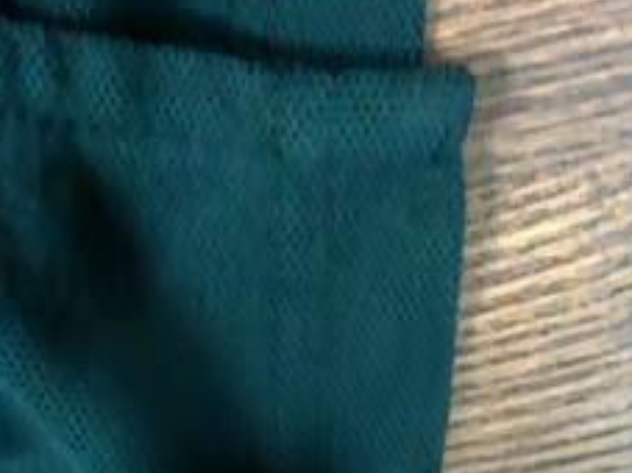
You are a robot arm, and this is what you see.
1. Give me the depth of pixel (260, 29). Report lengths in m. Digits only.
0.089
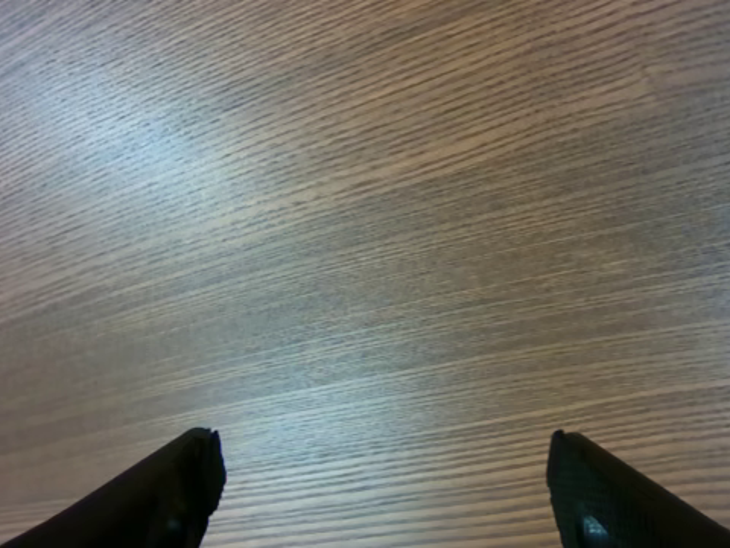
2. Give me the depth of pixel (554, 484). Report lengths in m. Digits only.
0.092
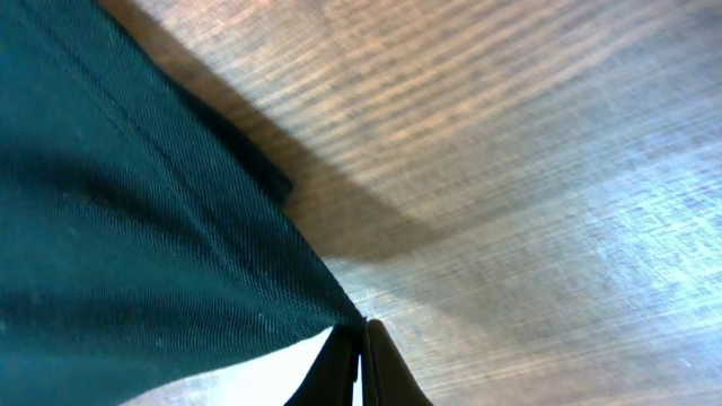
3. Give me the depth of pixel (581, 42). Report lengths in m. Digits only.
0.091
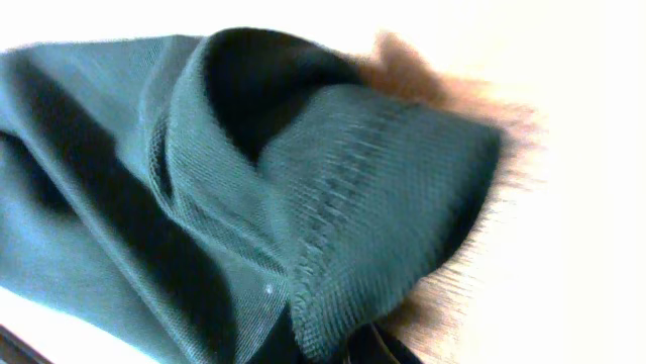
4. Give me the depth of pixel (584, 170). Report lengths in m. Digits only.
0.074
